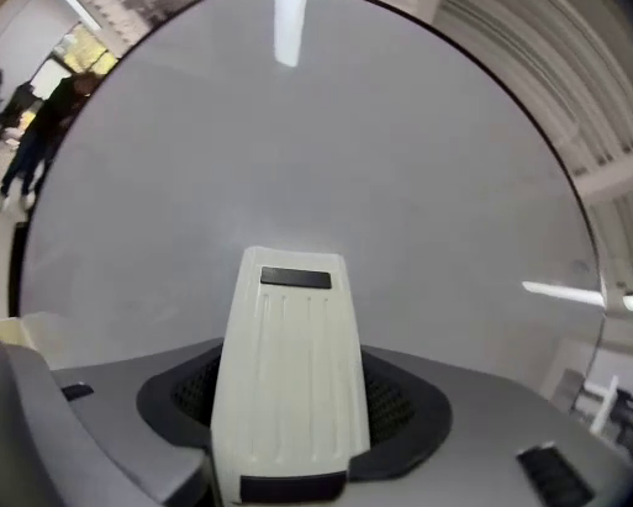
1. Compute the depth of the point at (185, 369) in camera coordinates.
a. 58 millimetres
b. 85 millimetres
a.
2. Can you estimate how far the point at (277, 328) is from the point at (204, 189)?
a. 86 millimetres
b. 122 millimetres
a.
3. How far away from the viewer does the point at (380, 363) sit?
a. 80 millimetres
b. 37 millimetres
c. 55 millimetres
a.
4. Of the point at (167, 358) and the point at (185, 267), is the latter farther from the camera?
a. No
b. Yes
b.
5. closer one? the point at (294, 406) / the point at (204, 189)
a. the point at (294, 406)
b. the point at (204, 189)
a.
